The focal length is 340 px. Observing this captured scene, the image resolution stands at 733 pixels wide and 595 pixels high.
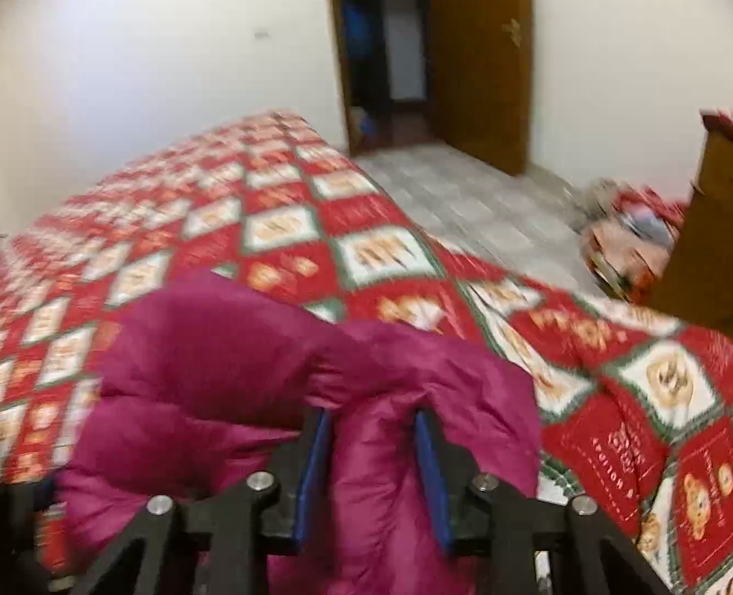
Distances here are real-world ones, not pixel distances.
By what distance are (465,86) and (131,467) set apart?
2.53 meters

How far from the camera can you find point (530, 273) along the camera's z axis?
123.6 centimetres

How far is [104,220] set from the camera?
0.59m

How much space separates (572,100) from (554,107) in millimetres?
152

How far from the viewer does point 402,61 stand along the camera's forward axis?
297.6cm

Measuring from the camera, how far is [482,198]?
5.684 feet

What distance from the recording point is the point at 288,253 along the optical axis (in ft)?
1.16

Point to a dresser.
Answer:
(732, 232)

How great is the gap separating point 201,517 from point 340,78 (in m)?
2.32

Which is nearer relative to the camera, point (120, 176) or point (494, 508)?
point (494, 508)

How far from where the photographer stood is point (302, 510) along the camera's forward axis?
2.81 inches

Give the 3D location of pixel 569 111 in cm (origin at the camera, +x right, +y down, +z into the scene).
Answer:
(104.3, -101.0, 134.9)

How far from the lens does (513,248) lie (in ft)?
4.48

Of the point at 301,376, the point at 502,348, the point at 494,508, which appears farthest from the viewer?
the point at 502,348

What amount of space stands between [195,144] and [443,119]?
6.784 ft

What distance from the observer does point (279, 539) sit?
0.06 meters

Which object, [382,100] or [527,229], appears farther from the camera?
[382,100]

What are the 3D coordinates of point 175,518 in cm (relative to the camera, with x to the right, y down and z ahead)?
(-4.8, 5.3, 6.1)
